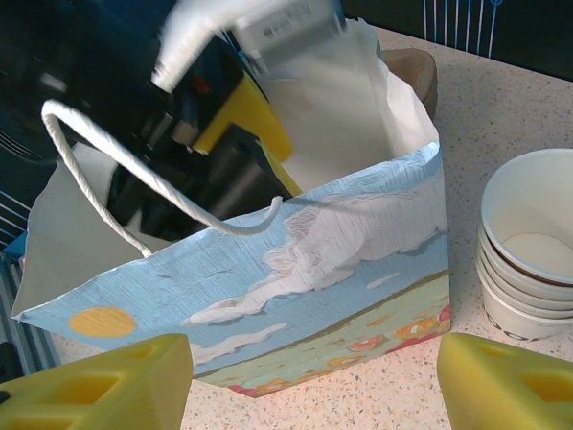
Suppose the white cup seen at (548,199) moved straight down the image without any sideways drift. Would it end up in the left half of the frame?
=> No.
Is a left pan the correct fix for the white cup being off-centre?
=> No.
